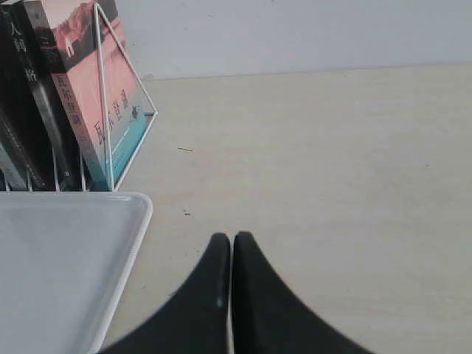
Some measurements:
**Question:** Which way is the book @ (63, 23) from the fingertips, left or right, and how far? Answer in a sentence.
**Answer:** It comes to 6.0 inches left.

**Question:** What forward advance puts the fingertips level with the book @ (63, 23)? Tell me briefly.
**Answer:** 10.0 inches in the pointing direction.

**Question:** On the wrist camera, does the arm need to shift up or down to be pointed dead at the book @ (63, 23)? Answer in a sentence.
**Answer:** Head up to aim at the book @ (63, 23).

